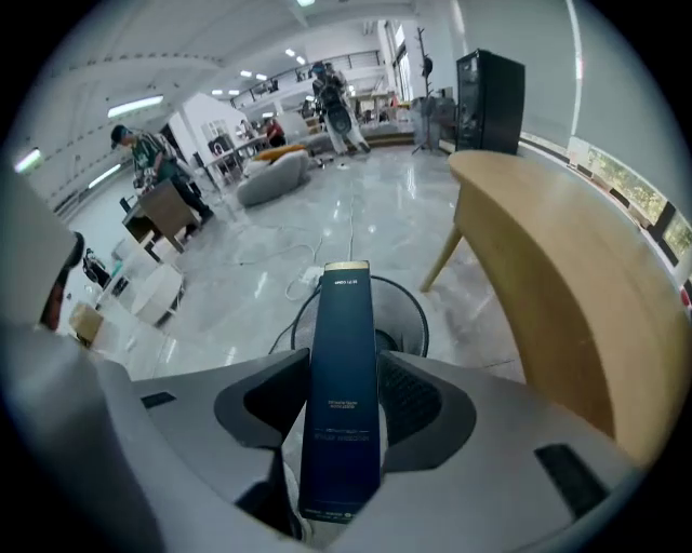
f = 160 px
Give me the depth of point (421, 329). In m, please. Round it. 0.25 m
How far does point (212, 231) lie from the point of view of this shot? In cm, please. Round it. 142 cm
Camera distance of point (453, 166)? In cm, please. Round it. 19 cm
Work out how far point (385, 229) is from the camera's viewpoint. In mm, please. 832 mm
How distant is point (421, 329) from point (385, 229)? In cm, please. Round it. 67 cm
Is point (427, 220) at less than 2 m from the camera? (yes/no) yes
